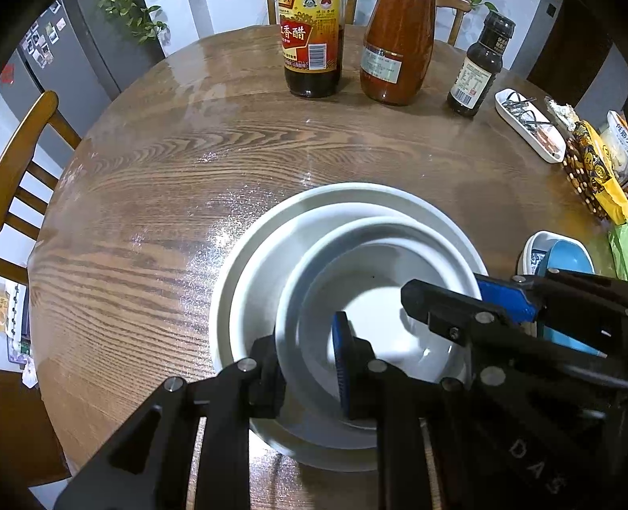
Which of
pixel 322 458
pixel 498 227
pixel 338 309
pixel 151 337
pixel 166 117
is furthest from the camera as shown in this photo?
pixel 166 117

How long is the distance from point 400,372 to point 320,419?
1.42 inches

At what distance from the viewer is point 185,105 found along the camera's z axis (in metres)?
0.236

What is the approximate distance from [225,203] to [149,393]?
16.2cm

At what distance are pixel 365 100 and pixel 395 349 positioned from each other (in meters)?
0.247

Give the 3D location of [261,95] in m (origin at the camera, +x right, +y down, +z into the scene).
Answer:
(-0.060, -0.183, 0.233)

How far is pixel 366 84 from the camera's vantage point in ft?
0.700

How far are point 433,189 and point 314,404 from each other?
0.187 metres

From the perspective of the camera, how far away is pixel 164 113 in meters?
0.234

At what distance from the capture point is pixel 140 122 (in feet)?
0.763

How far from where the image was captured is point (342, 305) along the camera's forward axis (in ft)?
0.405

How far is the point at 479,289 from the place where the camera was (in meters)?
0.085

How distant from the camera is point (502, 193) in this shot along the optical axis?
0.618ft

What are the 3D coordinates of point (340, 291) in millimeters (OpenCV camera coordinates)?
(13, 18, 123)

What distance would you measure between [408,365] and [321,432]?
0.186 feet

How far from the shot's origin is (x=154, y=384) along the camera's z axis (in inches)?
5.26

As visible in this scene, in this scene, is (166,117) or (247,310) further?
(166,117)

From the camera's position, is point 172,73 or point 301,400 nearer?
point 301,400

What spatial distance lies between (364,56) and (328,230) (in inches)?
8.19

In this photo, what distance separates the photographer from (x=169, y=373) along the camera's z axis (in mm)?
138

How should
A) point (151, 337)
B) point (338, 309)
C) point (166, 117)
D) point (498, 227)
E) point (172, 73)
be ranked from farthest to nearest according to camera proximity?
1. point (172, 73)
2. point (166, 117)
3. point (498, 227)
4. point (151, 337)
5. point (338, 309)

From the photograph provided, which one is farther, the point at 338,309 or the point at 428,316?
the point at 338,309

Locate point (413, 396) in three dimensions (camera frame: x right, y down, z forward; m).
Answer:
(0.030, 0.042, 0.060)
